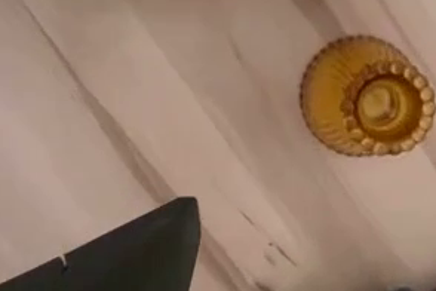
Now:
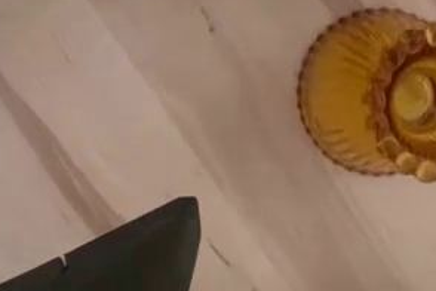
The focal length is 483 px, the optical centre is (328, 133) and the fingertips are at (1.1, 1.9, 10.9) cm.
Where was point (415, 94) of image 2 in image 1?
[378, 100]
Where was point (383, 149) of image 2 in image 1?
[355, 137]
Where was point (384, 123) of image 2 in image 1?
[353, 122]
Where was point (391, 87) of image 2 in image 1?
[358, 99]
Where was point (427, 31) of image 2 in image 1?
[378, 64]
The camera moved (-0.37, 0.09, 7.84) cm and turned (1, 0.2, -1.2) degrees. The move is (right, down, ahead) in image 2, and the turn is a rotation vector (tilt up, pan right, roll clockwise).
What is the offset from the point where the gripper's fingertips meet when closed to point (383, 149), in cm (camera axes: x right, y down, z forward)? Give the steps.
Same point in image 1: (355, 137)
Lens distortion: small
With the camera's turn undone = (355, 137) rotated by (-1, -0.2, 1.2) degrees = (353, 146)
Shift in x = 353 - 383 = -30 px
Pixels from centre = 353 - 328 = 25 px
Depth = (focal length * move right - pixels from centre * move ahead) / shift = (483 * (-0.37) - 25 * 7.84) / (-30) = (-178.71 - 196) / (-30) = -374.71 / (-30) = 12.5 cm
Right of the camera = (x - centre x) * depth / focal length = (383 - 328) * 12.5 / 483 = 1.4 cm
Down from the camera = (y - centre y) * depth / focal length = (149 - 133) * 12.5 / 483 = 0.4 cm
Offset = (right, down, depth) - fingertips = (1.4, 0.4, 12.5) - (1.1, 1.9, 10.9) = (0.3, -1.5, 1.6) cm
Would the fingertips close on that exact spot? no
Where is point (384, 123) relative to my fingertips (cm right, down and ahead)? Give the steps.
Same point in image 1: (353, 122)
Lens distortion: small
With the camera's turn undone = (353, 122) rotated by (-1, -0.2, 1.2) degrees = (351, 131)
Shift in x = 351 - 384 = -33 px
Pixels from centre = 351 - 328 = 23 px
Depth = (focal length * move right - pixels from centre * move ahead) / shift = (483 * (-0.37) - 23 * 7.84) / (-33) = (-178.71 - 180.32) / (-33) = -359.03 / (-33) = 10.9 cm
Right of the camera = (x - centre x) * depth / focal length = (384 - 328) * 10.9 / 483 = 1.3 cm
Down from the camera = (y - centre y) * depth / focal length = (123 - 133) * 10.9 / 483 = -0.2 cm
Offset = (right, down, depth) - fingertips = (1.3, -0.2, 10.9) - (1.1, 1.9, 10.9) = (0.2, -2.1, 0.0) cm
Would the fingertips close on that exact spot? no
